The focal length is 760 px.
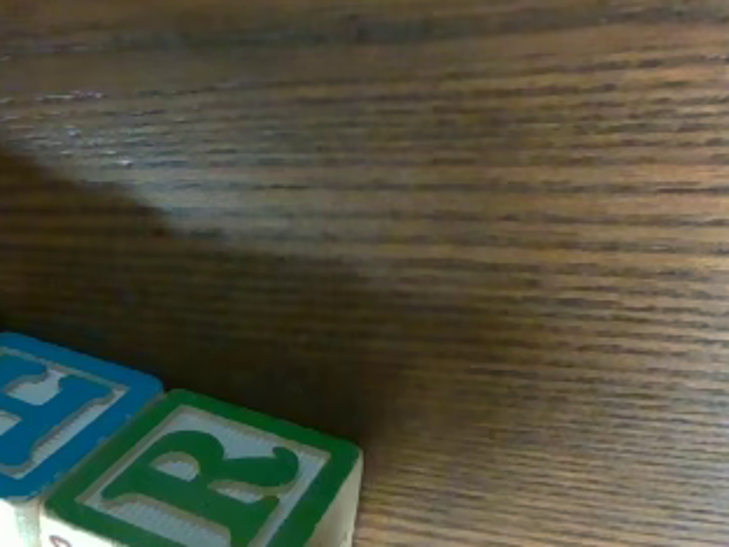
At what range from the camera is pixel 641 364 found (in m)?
0.087

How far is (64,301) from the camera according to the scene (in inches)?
4.41

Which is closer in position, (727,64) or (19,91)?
(727,64)

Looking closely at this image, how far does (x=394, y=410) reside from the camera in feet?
0.326

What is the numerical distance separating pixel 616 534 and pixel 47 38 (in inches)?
3.81

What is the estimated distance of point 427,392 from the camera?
97mm

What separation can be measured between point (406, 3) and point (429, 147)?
16mm

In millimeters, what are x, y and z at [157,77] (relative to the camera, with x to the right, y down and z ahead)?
(-26, -24, 95)

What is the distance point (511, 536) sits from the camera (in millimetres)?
99

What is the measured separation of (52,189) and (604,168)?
2.91 inches

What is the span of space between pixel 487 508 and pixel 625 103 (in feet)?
0.176

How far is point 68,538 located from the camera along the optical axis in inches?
3.18

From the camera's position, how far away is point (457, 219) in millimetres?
88

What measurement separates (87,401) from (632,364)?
0.070 meters

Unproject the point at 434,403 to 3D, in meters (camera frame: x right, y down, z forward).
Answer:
(0.009, 0.017, 0.097)

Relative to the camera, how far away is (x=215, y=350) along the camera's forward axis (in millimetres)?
106

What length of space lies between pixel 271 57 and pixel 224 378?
0.045 metres

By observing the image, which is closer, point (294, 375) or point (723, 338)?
point (723, 338)

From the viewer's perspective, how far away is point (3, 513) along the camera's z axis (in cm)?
8.2

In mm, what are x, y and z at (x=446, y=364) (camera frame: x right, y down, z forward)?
(10, 11, 95)
